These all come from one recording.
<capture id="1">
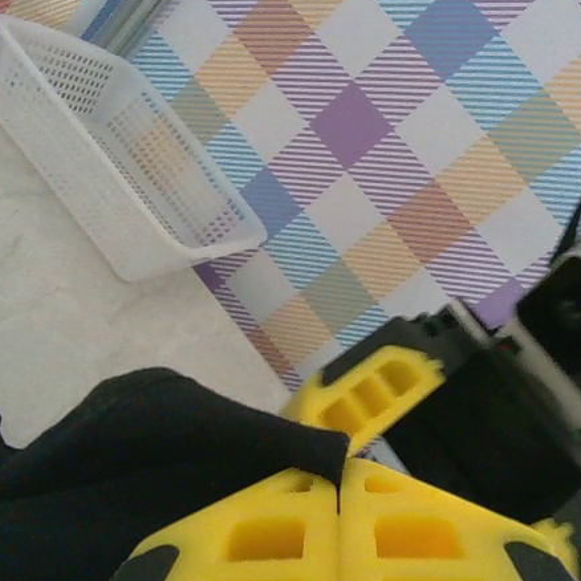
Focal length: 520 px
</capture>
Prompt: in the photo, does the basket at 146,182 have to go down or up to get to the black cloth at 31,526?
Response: down

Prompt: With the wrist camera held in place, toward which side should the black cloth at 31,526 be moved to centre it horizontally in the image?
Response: right

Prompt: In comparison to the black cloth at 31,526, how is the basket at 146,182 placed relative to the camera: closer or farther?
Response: farther

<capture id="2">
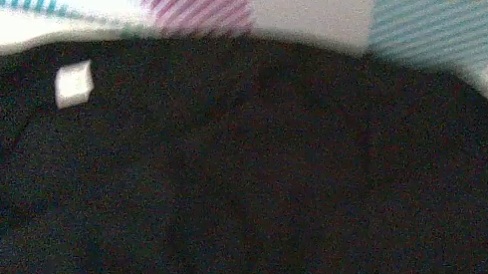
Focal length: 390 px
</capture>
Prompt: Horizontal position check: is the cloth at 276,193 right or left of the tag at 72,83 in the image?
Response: right

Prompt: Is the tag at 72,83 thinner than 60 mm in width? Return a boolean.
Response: true

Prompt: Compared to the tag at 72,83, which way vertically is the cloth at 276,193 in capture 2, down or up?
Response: down

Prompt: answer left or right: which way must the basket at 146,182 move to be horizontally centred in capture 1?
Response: right

